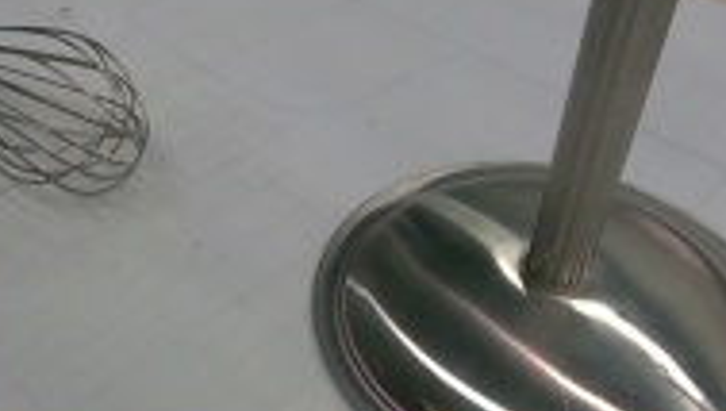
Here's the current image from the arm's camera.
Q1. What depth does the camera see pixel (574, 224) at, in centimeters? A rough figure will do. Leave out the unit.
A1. 25

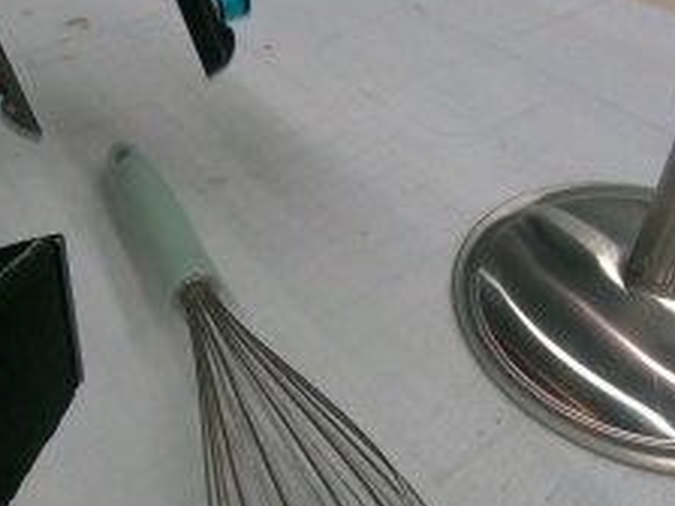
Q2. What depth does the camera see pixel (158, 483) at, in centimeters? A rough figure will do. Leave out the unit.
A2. 21

